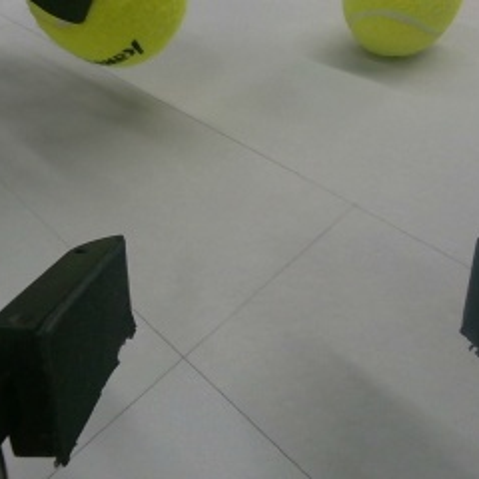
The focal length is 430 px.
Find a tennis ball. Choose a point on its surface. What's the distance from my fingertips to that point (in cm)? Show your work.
Where the fingertips would meet: pixel (290, 272), depth ~ 11.2 cm
Tennis ball: pixel (396, 26), depth ~ 23.1 cm
Ahead = object depth - fingertip depth = 23.1 - 11.2 = 11.9 cm
Right of the fingertips ~ 6.6 cm
Down from the fingertips ~ -12.3 cm
Straight-line distance = sqrt(ahead**2 + right**2 + down**2) = sqrt(11.9**2 + 6.6**2 + (-12.3)**2) = 18.3 cm
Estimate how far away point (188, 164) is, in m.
0.202
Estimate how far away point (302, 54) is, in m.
0.273
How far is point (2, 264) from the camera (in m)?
0.166
